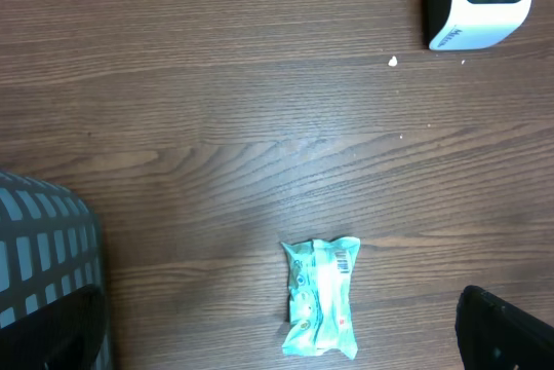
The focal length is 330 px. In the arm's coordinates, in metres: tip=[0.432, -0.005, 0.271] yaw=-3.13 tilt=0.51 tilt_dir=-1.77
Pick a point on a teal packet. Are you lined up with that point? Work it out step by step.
Teal packet: at (321, 260)
Where the gripper would land: (246, 225)
Gap right in the picture ≈ 0.080 m
Gap up in the picture ≈ -0.035 m
Picture right, in the arm's axes = (cos(yaw), sin(yaw)) = (cos(-3.13), sin(-3.13)) = (-1.000, -0.012)
Picture up, in the arm's axes = (-sin(yaw), cos(yaw)) = (0.012, -1.000)
Move = gap right × picture right + gap up × picture up = 0.080 × (-1.000, -0.012) + (-0.035) × (0.012, -1.000) = (-0.080, 0.034) m
New position = tip + move = (0.432, -0.005) + (-0.080, 0.034) = (0.352, 0.029) m
Distance to move = √((-0.080)² + 0.034²) = 0.087 m
Lined up (within 0.02 m)? 0.087 ≥ 0.02, so no
